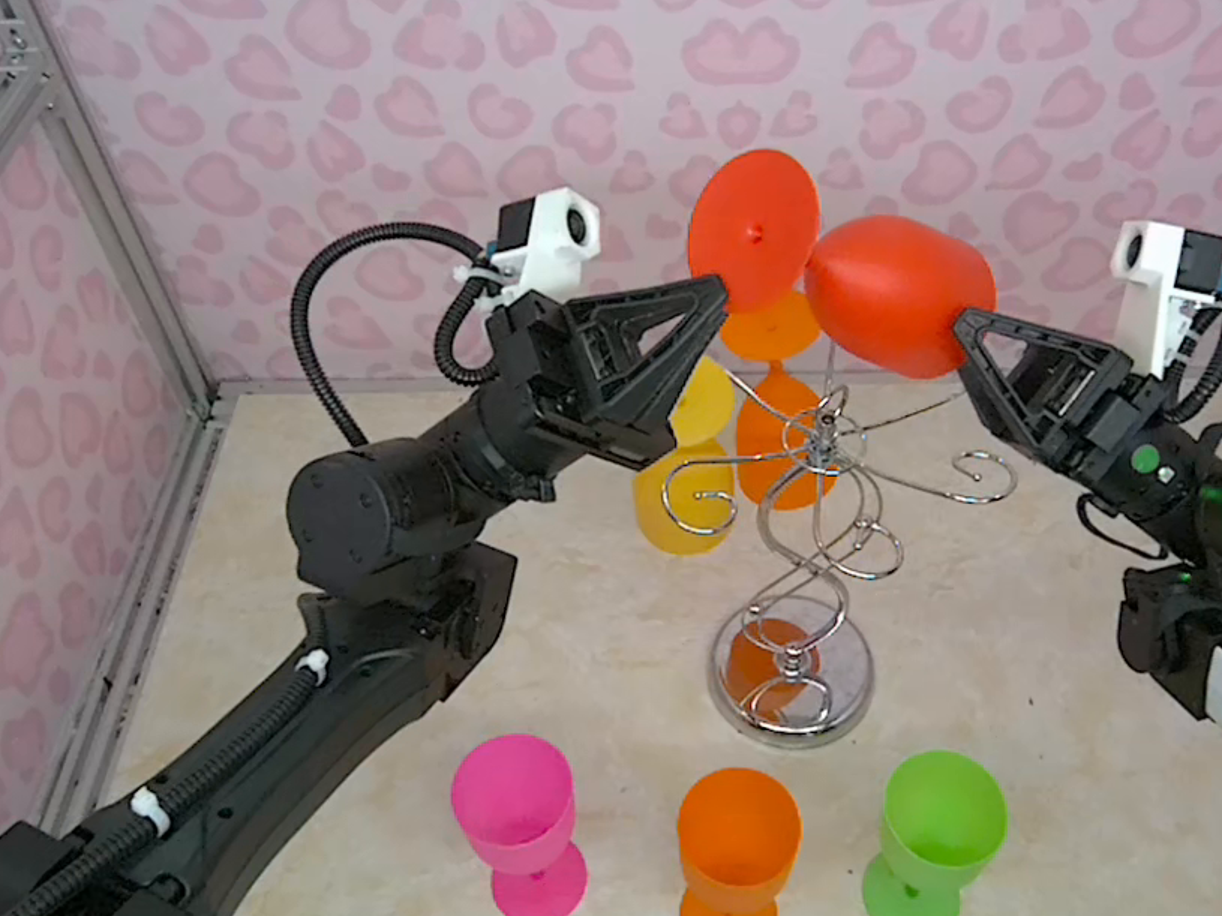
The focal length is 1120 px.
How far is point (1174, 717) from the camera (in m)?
0.97
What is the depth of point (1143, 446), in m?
0.59
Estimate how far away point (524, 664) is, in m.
1.01
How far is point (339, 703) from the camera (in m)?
0.52
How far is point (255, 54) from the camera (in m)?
0.97
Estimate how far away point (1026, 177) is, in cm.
107.8
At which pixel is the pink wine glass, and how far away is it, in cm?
(513, 796), 79.2 cm
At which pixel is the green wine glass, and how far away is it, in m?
(946, 822), 0.807 m
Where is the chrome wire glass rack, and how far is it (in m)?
(792, 669), 0.984 m
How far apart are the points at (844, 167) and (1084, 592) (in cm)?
46.1
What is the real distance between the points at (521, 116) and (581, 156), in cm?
6.9
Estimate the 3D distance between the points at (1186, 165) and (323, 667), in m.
0.93
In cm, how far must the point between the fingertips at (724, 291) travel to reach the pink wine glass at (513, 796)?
43.4
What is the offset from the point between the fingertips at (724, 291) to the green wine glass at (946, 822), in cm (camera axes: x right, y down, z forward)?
17.2, 33.5, 28.2
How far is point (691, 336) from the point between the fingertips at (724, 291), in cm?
2.7
